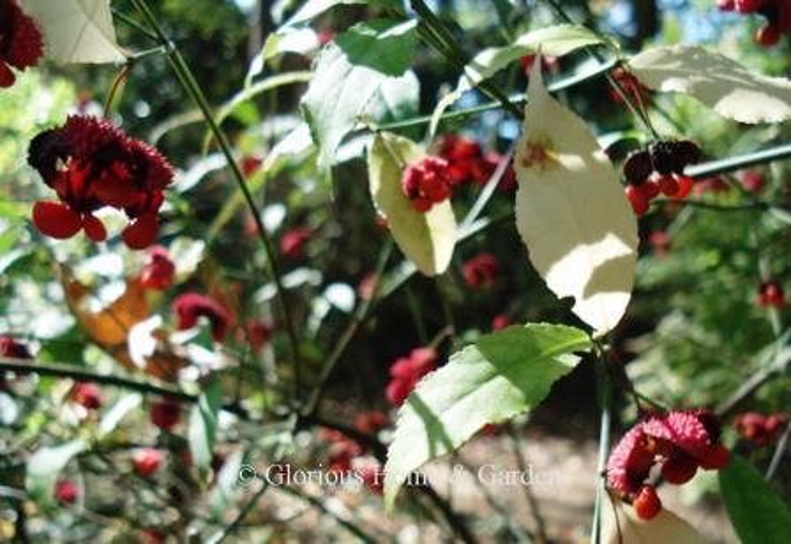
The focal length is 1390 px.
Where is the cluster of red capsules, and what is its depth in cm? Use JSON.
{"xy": [97, 181], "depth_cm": 26.0}
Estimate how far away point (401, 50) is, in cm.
25.8
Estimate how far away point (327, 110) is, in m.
0.251
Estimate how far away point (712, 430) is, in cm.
26.1
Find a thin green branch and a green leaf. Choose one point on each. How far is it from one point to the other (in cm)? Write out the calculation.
Thin green branch: pixel (497, 103), depth: about 29.4 cm
Green leaf: pixel (574, 211), depth: about 24.1 cm
Gap across the image: about 2.7 cm
Depth gap = 29.4 - 24.1 = 5.3 cm
Total distance = sqrt(gap across the image^2 + depth gap^2) = sqrt(2.7^2 + 5.3^2) = 5.9 cm
